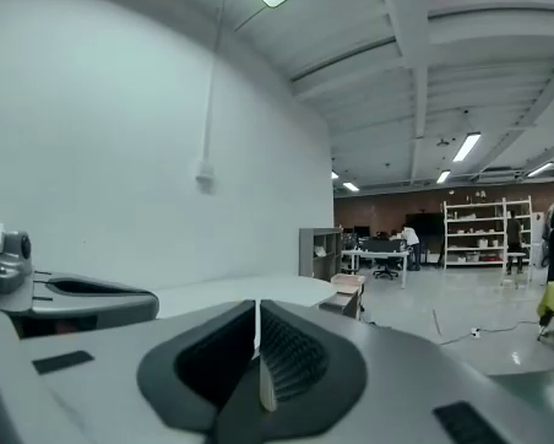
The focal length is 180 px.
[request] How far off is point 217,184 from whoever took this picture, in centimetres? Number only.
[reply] 95.4
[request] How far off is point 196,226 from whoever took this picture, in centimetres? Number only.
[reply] 85.6
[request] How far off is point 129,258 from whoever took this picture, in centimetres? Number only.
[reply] 59.9
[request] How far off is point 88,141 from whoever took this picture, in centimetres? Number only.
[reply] 44.4
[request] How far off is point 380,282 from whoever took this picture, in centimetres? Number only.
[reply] 413.3
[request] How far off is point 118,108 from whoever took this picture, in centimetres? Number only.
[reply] 51.2
